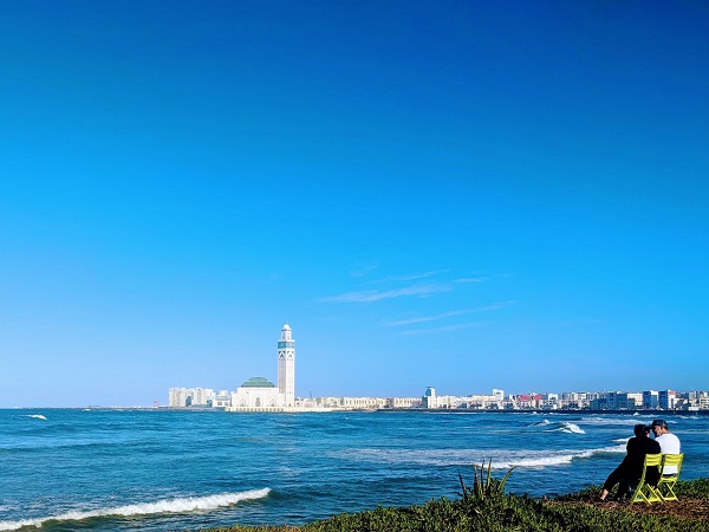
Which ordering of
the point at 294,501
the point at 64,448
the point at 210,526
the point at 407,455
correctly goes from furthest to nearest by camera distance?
the point at 64,448 → the point at 407,455 → the point at 294,501 → the point at 210,526

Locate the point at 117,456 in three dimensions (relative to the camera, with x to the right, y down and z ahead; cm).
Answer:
(-1276, 1031, 3666)

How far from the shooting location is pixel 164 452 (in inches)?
1566

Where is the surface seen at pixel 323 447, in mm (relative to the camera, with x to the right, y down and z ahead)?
(-2005, 11643, 43555)

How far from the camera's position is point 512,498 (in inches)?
393

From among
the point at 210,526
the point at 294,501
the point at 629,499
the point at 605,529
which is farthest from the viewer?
the point at 294,501

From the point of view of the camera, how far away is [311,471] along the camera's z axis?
92.3 feet

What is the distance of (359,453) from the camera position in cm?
3777

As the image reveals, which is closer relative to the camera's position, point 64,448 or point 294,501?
point 294,501

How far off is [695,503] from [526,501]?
11.9 ft

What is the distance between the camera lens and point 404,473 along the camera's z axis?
87.3ft

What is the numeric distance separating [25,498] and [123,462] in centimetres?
1231

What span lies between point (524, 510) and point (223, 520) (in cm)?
989

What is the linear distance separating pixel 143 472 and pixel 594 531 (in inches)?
957

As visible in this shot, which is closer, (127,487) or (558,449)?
(127,487)

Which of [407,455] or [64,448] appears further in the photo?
[64,448]

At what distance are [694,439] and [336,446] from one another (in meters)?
30.1

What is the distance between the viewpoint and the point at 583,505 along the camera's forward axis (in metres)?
10.3

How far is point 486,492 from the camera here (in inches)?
393

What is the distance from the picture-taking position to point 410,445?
45050 millimetres

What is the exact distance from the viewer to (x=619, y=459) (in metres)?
34.3

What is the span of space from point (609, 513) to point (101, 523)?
1281 cm

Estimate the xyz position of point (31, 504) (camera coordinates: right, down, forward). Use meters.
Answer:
(-9.51, 7.02, 20.03)
